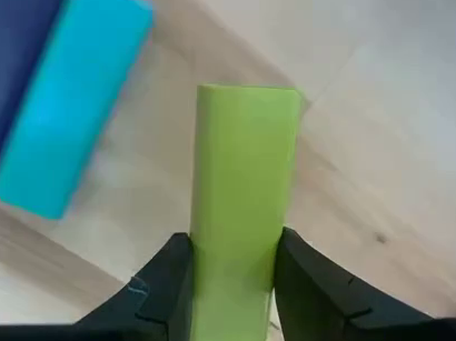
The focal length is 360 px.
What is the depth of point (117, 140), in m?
0.135
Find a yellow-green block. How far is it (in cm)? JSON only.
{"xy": [248, 114], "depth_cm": 8.6}
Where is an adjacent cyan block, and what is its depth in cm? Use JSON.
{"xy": [102, 26], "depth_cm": 11.2}
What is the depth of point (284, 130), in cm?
8.8
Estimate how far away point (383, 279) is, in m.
0.164
